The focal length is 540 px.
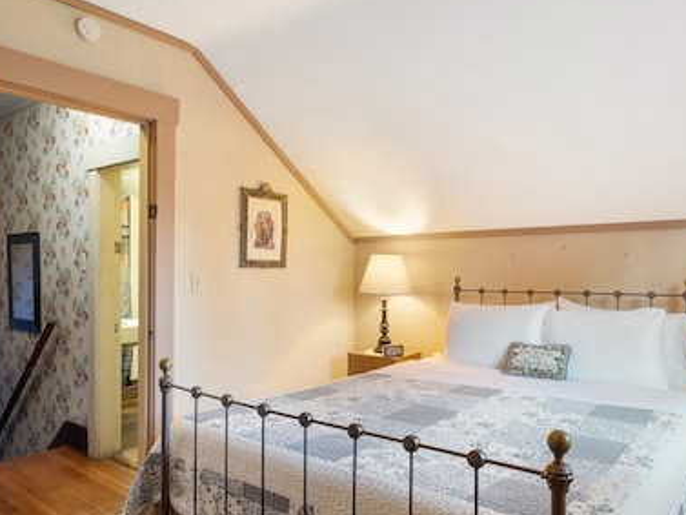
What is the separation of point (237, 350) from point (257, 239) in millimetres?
711

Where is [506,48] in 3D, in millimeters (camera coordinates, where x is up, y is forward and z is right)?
(930, 2441, 734)

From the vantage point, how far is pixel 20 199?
14.4 ft

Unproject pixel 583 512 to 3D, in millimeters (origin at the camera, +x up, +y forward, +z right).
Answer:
(-602, 1244, 568)

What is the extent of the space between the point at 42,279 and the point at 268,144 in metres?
2.00

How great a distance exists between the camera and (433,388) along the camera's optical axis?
255 cm

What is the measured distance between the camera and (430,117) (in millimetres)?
2976

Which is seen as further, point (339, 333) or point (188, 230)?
point (339, 333)

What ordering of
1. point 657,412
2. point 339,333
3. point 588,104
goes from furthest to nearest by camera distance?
point 339,333, point 588,104, point 657,412

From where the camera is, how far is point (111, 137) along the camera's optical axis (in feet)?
11.5

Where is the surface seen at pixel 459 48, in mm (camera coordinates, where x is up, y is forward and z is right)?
(962, 2534, 542)

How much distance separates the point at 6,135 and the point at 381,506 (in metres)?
4.54

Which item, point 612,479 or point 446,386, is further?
point 446,386

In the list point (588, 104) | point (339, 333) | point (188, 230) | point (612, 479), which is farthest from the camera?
point (339, 333)

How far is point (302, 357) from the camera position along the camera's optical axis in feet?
12.7

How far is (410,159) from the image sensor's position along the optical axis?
334cm

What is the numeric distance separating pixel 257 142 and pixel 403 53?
1.24 m

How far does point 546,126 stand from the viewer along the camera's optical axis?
9.03 ft

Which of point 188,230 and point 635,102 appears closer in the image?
point 635,102

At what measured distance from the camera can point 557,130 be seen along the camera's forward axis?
275cm

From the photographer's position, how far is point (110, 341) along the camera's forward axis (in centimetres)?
364

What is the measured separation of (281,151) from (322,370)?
1622mm

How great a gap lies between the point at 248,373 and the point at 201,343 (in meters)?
0.45
